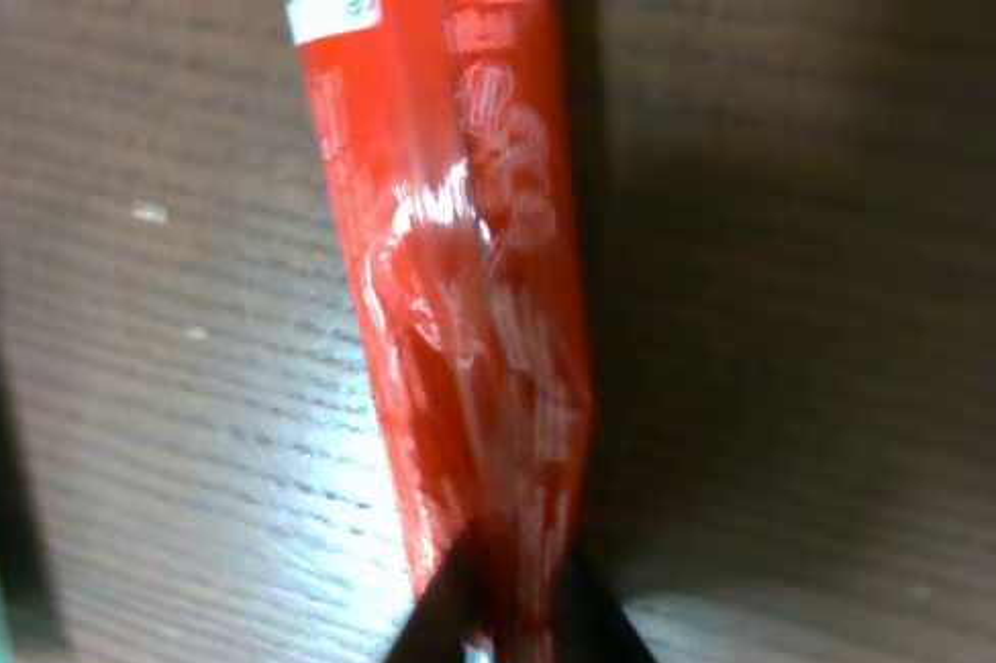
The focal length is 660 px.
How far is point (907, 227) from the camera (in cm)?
7.6
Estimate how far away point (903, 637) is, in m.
0.090
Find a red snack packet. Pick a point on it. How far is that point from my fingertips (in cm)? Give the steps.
Where the fingertips would meet: pixel (498, 607), depth ≈ 9.5 cm
Red snack packet: pixel (431, 70), depth ≈ 7.4 cm
Forward = object depth − fingertip depth = 7.4 − 9.5 = -2.1 cm
Right of the fingertips ≈ -0.8 cm
Down from the fingertips ≈ -6.8 cm
Distance = √(forward² + right² + down²) = √((-2.1)² + (-0.8)² + (-6.8)²) = 7.2 cm
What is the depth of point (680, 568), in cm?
9.3
